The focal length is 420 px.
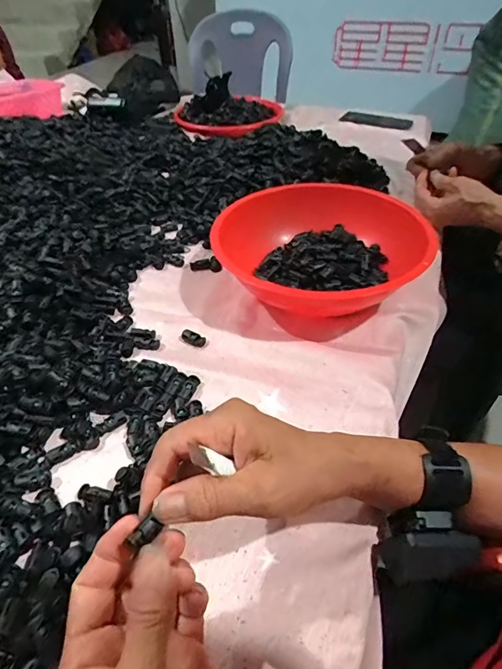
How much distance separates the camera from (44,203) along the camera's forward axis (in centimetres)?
57.8

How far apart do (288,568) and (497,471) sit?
0.165 meters

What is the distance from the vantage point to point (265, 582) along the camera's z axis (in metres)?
0.295

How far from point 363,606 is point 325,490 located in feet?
0.314

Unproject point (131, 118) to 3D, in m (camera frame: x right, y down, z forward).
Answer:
(-0.265, -0.477, 0.939)

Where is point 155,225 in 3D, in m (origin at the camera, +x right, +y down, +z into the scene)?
(-0.144, -0.165, 0.644)

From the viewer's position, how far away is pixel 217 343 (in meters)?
0.460

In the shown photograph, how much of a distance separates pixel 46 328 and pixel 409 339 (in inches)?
15.79

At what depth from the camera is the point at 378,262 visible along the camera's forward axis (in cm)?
51.4

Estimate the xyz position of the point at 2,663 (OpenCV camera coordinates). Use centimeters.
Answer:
(-15.2, 20.1, 26.0)

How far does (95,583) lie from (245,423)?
0.384 ft

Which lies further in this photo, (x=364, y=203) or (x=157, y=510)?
(x=364, y=203)

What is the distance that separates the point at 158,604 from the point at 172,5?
8.984 ft

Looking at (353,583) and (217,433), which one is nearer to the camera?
(217,433)

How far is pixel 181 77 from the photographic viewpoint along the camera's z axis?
7.924 feet

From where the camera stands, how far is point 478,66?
162.4 cm

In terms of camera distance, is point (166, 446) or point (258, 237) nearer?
point (166, 446)

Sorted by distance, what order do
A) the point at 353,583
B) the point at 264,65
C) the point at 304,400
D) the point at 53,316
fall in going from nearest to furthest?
1. the point at 353,583
2. the point at 304,400
3. the point at 53,316
4. the point at 264,65

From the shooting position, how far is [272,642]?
0.269 metres

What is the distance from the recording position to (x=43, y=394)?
1.276 ft

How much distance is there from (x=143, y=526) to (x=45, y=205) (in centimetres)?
48.8

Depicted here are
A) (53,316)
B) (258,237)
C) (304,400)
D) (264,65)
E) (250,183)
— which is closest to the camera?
(304,400)

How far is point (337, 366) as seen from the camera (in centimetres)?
42.8
